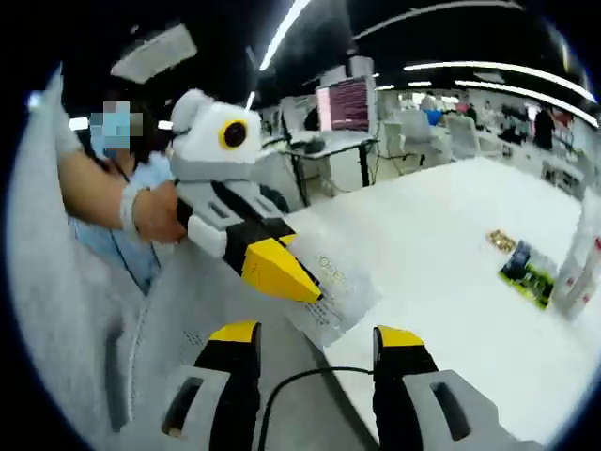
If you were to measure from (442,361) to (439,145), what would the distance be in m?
2.658

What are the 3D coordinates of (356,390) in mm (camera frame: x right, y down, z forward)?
(45, 161, 157)

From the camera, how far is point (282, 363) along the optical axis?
201 millimetres

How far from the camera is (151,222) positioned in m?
0.160

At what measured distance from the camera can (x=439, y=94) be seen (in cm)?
369.5

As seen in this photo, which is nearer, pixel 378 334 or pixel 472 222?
pixel 378 334

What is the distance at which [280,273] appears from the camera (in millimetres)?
107

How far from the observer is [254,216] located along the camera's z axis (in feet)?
0.470

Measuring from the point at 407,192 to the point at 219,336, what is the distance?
0.557 meters

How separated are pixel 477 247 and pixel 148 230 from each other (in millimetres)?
496

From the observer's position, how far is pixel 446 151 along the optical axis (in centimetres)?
179.5

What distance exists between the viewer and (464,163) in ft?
2.192

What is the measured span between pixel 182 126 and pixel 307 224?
0.363m

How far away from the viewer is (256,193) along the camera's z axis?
172 millimetres

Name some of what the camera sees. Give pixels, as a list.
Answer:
- clear sachet (331,293)

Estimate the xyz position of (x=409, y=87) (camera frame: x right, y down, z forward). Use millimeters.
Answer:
(2686, -4098, 3899)

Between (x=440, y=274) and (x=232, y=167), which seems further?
(x=440, y=274)

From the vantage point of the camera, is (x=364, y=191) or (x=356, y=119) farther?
(x=356, y=119)
